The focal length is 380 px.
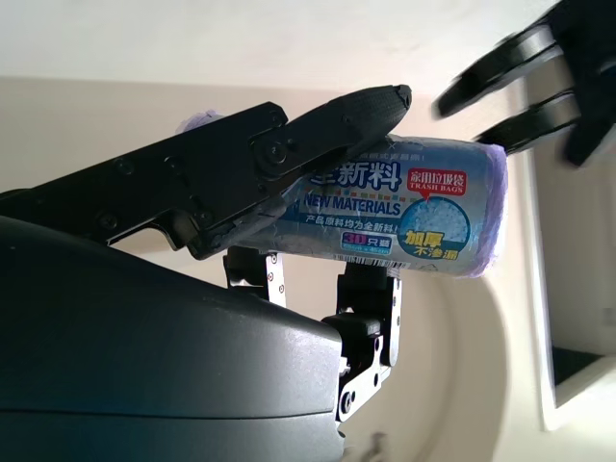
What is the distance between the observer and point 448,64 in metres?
0.522

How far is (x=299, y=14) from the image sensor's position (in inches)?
15.10

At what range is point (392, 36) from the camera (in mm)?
434

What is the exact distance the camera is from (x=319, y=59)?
463 millimetres

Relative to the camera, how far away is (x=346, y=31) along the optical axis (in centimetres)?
41.6

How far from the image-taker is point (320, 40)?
1.409 ft

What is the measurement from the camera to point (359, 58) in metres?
0.477

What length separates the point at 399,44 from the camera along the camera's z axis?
0.456 metres
